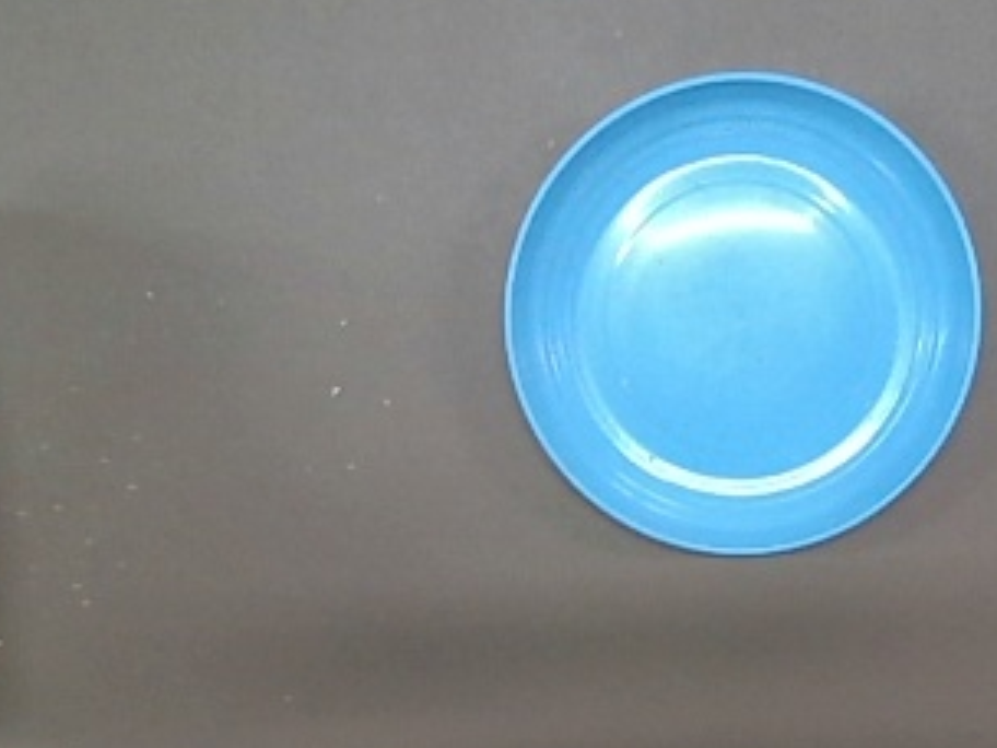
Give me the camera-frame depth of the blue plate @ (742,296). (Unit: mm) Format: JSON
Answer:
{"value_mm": 545}
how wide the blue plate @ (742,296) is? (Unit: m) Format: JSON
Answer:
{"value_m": 0.198}
